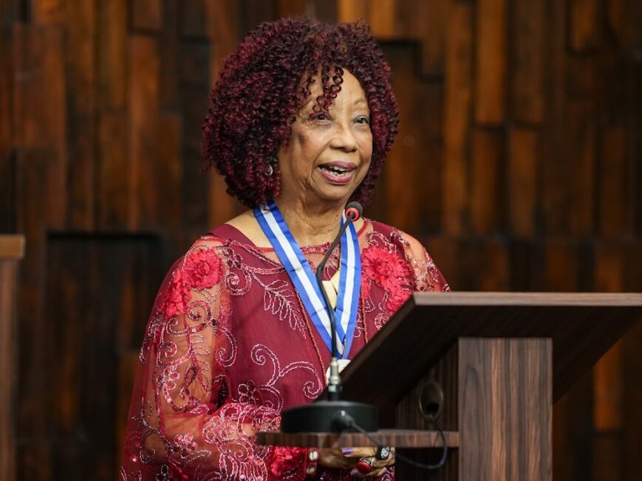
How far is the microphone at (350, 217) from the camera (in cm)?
407.4
